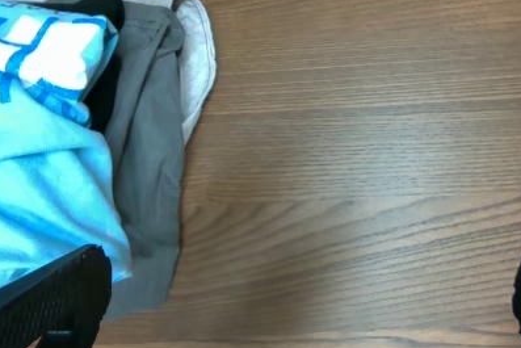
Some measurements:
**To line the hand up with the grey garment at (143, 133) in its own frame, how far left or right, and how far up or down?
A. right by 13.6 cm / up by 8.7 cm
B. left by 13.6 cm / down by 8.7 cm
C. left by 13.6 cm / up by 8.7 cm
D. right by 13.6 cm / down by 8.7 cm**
B

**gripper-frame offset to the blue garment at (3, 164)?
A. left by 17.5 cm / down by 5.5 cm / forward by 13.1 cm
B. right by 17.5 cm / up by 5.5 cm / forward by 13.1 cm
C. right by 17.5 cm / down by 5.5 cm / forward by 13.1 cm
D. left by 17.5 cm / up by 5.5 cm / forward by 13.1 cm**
A

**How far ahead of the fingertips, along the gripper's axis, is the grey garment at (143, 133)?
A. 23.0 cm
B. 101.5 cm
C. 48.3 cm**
A

